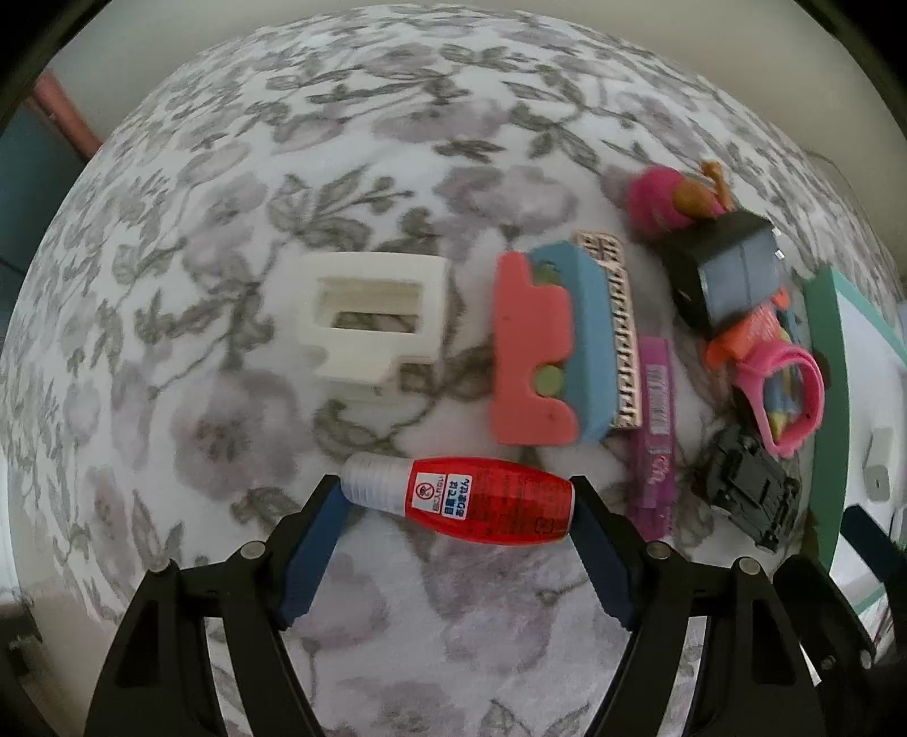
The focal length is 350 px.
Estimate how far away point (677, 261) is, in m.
0.111
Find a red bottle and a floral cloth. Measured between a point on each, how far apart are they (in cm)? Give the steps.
Red bottle: at (480, 500), depth ~ 9.9 cm
Floral cloth: at (168, 420), depth ~ 12.6 cm
Offset in the image plane ~ 14.5 cm
Depth offset = 12.6 - 9.9 = 2.7 cm
Distance = sqrt(offset in the image plane**2 + depth offset**2) = sqrt(14.5**2 + 2.7**2) = 14.7 cm
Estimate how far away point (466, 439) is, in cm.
12.4
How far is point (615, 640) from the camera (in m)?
0.106
